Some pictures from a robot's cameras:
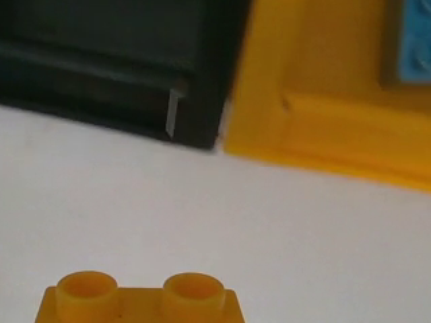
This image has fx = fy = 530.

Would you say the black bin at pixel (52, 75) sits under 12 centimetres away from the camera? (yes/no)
No.
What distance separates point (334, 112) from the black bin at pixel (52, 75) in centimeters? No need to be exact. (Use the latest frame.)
8 centimetres.
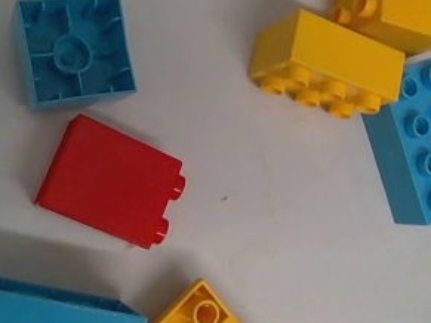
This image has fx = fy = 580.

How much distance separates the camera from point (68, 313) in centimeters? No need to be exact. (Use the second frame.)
16 centimetres.
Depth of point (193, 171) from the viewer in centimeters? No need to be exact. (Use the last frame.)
21 centimetres.
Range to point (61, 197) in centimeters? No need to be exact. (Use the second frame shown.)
18 centimetres.
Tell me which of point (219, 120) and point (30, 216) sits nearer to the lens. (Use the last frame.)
Point (30, 216).
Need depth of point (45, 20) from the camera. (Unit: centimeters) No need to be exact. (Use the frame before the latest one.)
20 centimetres.
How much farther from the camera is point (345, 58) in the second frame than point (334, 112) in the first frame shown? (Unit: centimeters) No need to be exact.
5 centimetres.
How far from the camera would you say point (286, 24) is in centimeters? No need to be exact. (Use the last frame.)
21 centimetres.
